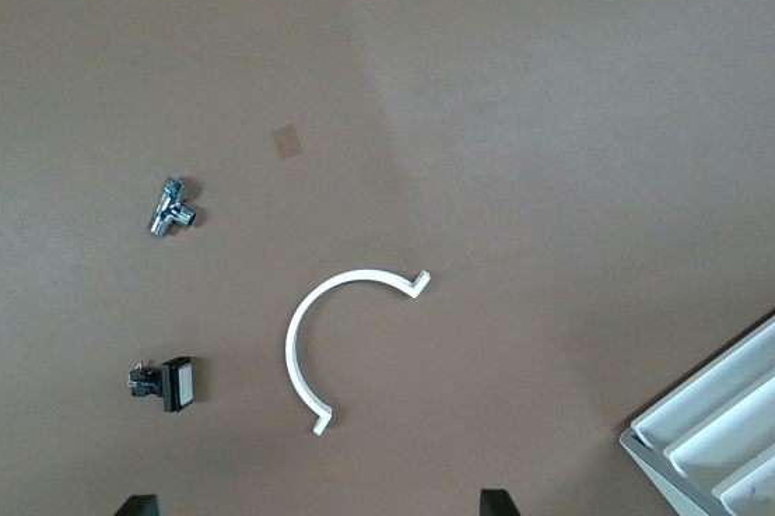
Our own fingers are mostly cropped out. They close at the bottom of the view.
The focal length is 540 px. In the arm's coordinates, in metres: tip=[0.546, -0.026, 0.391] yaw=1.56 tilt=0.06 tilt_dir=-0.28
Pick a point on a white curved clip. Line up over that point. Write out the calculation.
White curved clip: at (413, 288)
Going straight down, the gripper lands at: (353, 304)
Gap right in the image ≈ 0.060 m
Gap up in the image ≈ 0.018 m
Image right, in the arm's axes = (cos(yaw), sin(yaw)) = (cos(1.56), sin(1.56)) = (0.011, 1.000)
Image up, in the arm's axes = (-sin(yaw), cos(yaw)) = (-1.000, 0.011)
Move = gap right · image right + gap up · image up = 0.060 · (0.011, 1.000) + 0.018 · (-1.000, 0.011) = (-0.017, 0.060) m
Goal = tip + move = (0.546, -0.026) + (-0.017, 0.060) = (0.529, 0.034) m
Distance to move = √((-0.017)² + 0.060²) = 0.062 m
Lined up before the move (within 0.02 m)? 0.062 ≥ 0.02, so no
